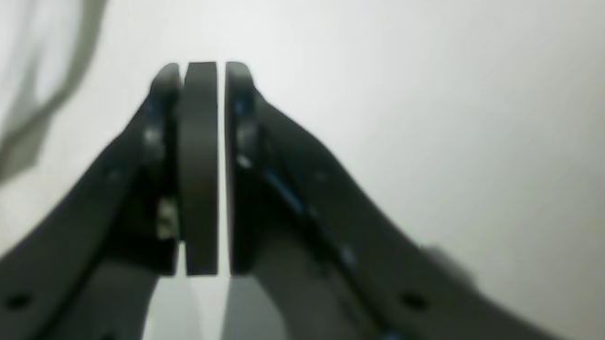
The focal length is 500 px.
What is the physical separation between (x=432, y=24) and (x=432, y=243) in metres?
0.068

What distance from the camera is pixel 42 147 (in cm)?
16.5

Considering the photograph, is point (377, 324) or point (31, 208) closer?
point (377, 324)

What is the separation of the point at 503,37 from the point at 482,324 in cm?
12.4

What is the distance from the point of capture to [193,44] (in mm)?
162

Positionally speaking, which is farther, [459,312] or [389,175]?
[389,175]

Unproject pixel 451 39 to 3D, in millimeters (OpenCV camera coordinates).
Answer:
(46, -41, 160)

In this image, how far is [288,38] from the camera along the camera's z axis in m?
0.161

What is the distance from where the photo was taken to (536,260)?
160 millimetres

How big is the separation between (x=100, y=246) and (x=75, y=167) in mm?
111

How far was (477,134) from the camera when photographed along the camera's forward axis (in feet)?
0.525

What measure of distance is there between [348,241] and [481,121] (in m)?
0.105

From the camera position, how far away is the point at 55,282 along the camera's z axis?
59mm

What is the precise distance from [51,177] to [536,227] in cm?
15.5

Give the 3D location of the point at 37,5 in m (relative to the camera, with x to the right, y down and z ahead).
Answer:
(-0.077, -0.047, 0.133)

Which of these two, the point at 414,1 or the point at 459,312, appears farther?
the point at 414,1

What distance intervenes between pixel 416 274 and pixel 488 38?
11.7 cm

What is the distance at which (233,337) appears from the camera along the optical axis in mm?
164

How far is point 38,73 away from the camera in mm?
142

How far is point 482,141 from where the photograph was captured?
0.525 feet

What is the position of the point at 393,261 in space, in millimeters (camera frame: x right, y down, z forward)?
(11, 12, 67)
